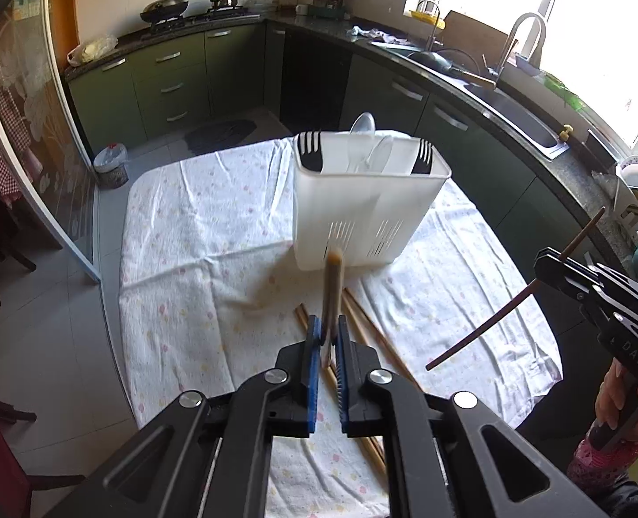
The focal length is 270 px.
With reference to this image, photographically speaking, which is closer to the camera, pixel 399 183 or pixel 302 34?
pixel 399 183

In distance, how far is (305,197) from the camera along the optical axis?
8.77 inches

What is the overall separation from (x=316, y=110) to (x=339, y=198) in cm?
124.3

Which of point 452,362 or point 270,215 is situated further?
point 270,215

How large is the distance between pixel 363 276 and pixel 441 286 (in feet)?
0.374

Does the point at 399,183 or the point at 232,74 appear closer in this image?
the point at 399,183

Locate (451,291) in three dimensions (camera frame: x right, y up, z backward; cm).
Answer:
(18.1, -4.5, -34.1)

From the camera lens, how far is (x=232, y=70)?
1387mm

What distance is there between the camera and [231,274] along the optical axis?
32.1 cm

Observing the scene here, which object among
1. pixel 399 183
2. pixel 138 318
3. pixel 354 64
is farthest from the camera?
pixel 354 64

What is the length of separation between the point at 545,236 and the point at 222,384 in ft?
2.552

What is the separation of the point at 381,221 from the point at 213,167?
1.030 feet

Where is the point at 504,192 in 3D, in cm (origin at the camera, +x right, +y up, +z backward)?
(51.0, 18.3, -60.4)

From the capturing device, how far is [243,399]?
0.067m

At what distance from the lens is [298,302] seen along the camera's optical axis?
31.1 cm

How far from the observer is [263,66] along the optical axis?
4.845 ft

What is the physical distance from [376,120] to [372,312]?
86.8 cm

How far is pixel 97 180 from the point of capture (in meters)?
1.258

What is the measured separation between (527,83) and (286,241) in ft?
4.016

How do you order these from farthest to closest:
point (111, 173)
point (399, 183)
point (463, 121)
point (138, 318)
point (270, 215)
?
point (111, 173) > point (463, 121) > point (270, 215) > point (138, 318) > point (399, 183)

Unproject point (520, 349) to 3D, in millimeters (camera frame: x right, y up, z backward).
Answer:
(291, -133, -299)

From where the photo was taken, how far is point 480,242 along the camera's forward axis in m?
0.398

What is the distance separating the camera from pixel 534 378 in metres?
0.272
